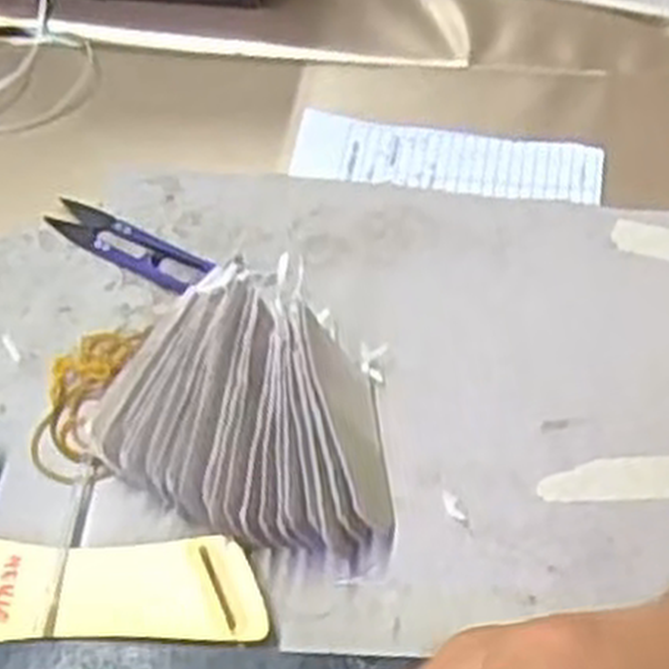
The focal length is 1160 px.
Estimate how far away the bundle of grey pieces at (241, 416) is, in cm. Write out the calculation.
Edge pixels: (287, 256), (287, 555)
Actual span ~ 11.4 cm
Span in pixels = 555 - 256 = 299 px
Depth = focal length * actual span / span in pixels = 1160 * 11.4 / 299 = 44.2 cm
